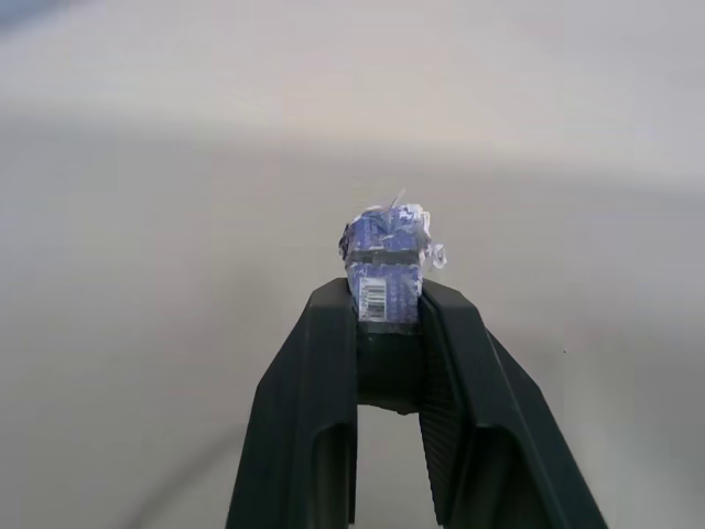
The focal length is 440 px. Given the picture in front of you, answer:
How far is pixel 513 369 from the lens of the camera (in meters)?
0.066

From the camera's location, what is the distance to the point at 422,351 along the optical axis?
0.258 ft

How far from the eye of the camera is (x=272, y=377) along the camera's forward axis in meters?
0.066

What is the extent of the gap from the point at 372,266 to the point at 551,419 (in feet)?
0.134

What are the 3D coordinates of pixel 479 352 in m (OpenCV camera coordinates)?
(0.019, 0.013, 0.067)

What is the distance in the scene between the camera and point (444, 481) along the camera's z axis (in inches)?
2.60

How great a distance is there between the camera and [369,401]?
0.260 feet

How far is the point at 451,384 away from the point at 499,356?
10 millimetres

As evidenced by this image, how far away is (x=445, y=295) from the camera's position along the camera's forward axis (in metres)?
0.082

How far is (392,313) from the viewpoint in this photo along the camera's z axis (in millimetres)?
81

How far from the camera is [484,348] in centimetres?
6.7

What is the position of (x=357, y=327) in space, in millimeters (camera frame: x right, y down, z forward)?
(1, 11, 79)

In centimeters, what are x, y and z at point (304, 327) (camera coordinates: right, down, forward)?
(-0.8, 1.0, 7.1)

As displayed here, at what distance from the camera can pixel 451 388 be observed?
63 mm
